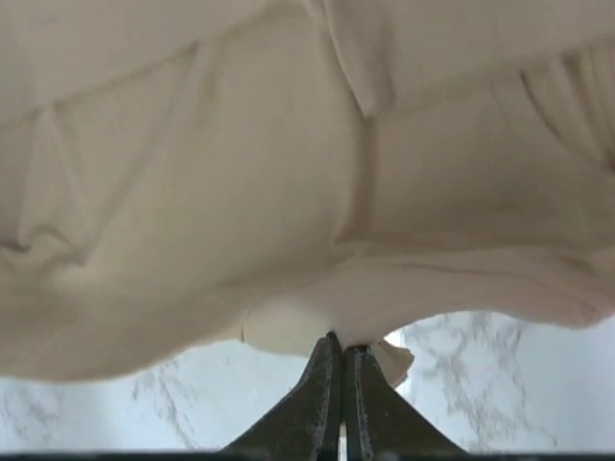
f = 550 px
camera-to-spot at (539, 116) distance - 0.311 m
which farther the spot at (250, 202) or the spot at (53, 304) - the spot at (53, 304)
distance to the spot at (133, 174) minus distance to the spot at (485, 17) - 0.119 m
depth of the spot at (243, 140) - 0.390 m
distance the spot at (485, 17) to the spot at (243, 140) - 0.173 m
